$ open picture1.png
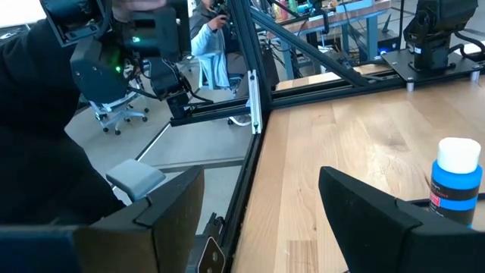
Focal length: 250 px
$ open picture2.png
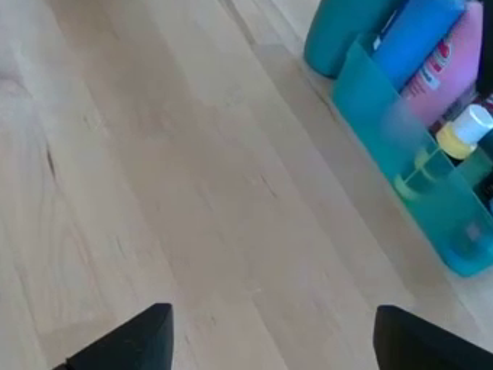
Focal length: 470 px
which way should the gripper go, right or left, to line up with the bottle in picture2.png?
Right
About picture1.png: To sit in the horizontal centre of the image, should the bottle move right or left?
Left
